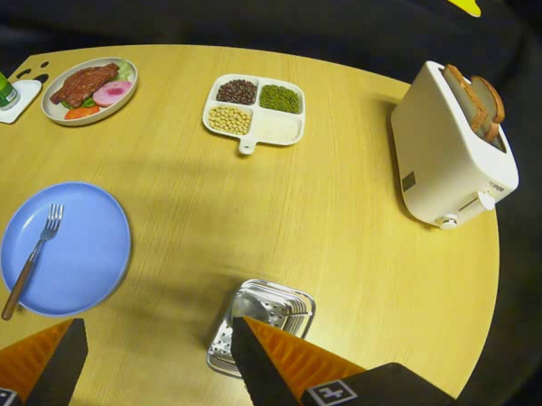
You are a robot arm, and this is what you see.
How far are the spot at (343, 288) and the round wooden table at (298, 209) from each other (m)? Answer in a sentence. The round wooden table at (298, 209) lies at a distance from the spot at (343, 288) of about 0.129 meters.
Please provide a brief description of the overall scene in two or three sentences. A light wooden table with a curved edge holds several kitchen items, including a white toaster with bread, a blue plate with a fork, a dish of food, a divided tray of beans and a metal tray. Dark material surrounds the table. The black and orange fingers of a gripper are visible at the bottom of the view.
What distance separates the spot at (213, 339) from the camera (m)? Answer in a sentence. Looking through the camera, the spot at (213, 339) is about 0.268 meters away.
Is it the case that the food plate at (89, 90) is closer to the camera than the spot at (359, 89)? yes
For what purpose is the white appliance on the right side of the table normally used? It is normally used to toast slices of bread.
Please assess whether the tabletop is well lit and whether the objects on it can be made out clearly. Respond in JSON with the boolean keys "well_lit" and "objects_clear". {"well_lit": true, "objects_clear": true}
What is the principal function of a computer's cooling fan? Preventing components from overheating.
Need depth of the blue plate at (66, 248) from the camera. Report lengths in m. Answer in a sentence. The camera sees the blue plate at (66, 248) at a depth of 0.309 meters.
